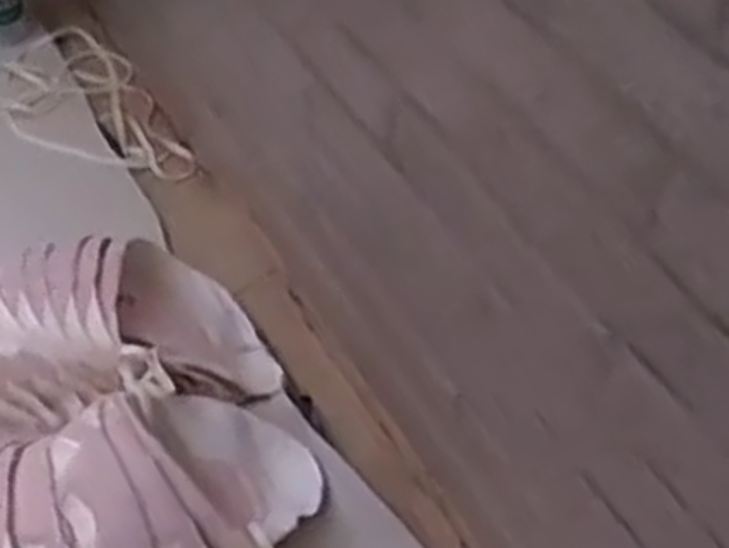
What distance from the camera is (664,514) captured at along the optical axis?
0.770 metres

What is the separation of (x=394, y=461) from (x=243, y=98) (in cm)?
36.4

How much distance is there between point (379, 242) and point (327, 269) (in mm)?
121

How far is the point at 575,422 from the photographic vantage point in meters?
0.825

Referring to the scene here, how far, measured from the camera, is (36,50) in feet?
4.687

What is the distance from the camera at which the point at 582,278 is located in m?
0.757

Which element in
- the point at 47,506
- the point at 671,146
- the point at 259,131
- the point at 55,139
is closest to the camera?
the point at 671,146

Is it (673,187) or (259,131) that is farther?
(259,131)

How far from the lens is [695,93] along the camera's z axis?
2.054ft

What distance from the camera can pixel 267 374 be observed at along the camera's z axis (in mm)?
1092

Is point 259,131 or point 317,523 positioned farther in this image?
point 259,131

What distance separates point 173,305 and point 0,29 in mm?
542

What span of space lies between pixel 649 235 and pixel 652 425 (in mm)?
121

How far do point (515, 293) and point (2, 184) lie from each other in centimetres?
68.8

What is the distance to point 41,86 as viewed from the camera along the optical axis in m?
1.389

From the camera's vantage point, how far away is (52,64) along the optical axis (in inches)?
55.70

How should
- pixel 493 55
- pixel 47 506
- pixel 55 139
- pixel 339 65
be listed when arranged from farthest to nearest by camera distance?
pixel 55 139 → pixel 339 65 → pixel 47 506 → pixel 493 55

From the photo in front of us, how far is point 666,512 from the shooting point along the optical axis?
2.520ft

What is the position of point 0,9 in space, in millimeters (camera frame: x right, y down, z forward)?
(-420, -306, 1420)

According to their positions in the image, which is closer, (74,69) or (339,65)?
(339,65)

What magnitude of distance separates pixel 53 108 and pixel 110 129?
6.9 centimetres

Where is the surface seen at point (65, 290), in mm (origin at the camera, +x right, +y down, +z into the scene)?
(-241, 13, 1002)

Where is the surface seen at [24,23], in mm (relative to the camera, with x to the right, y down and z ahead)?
(-403, -298, 1464)
